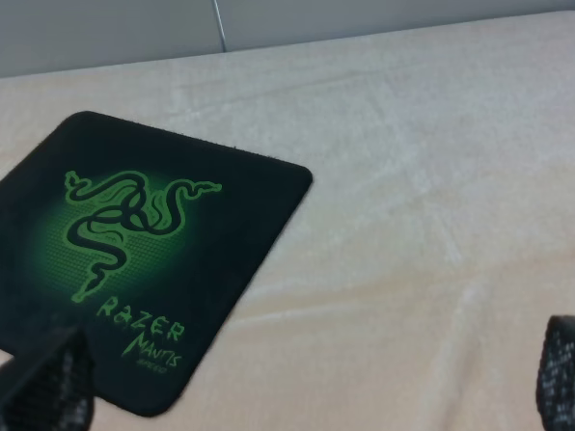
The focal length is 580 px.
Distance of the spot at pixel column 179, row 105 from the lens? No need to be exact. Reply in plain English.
About 59 cm from the camera.
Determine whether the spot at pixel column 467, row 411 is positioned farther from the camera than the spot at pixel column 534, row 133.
no
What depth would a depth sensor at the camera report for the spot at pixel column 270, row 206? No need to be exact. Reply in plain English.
The spot at pixel column 270, row 206 sits about 48 cm away.
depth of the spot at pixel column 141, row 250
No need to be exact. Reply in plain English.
It's 46 cm away.
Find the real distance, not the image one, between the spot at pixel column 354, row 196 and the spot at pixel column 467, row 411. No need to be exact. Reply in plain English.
Roughly 19 cm in a straight line.
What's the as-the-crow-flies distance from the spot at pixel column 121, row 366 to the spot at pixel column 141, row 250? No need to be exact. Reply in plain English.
~10 cm
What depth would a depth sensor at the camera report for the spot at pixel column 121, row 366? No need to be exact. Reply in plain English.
Looks like 39 cm.
